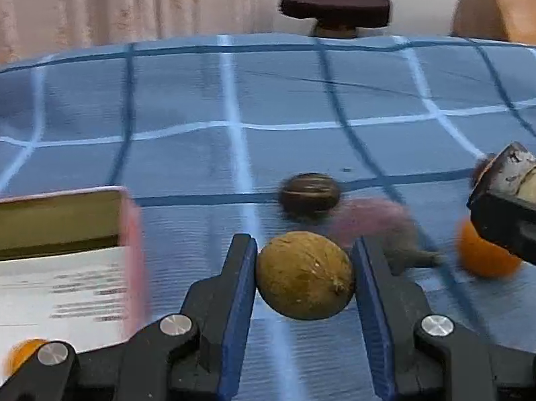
Which direction word would guide someone correctly about where the orange at <481, 258> is relative to the dark brown fruit at <309, 194>, right or left? Right.
Sweeping the gripper from the image's right edge toward its left edge, which object does it meet first, the orange at <481, 258> or the dark brown fruit at <309, 194>? The orange.
Sorting the dark brown fruit at <309, 194> and the orange at <481, 258> by pixel row counted from the top, smallest first, which ends up first in the list: the orange at <481, 258> or the dark brown fruit at <309, 194>? The dark brown fruit.
